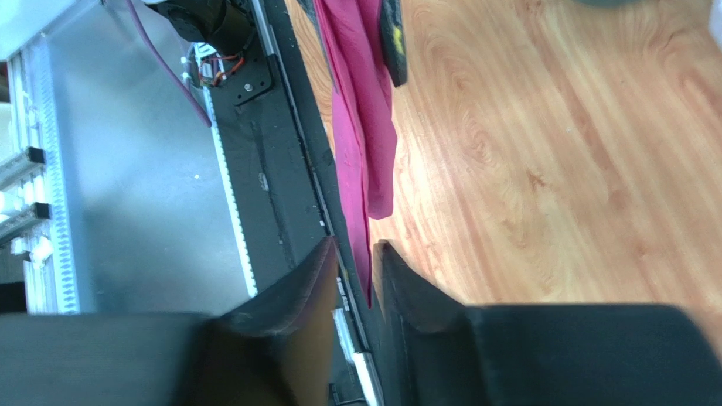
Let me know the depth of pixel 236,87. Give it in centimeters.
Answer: about 54.1 centimeters
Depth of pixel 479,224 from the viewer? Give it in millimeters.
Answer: about 405 millimeters
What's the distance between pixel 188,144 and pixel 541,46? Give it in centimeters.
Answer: about 49.1 centimeters
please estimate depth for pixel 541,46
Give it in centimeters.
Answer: about 40.5 centimeters
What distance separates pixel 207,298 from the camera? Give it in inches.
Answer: about 20.4 inches
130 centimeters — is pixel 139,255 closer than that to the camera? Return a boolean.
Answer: true
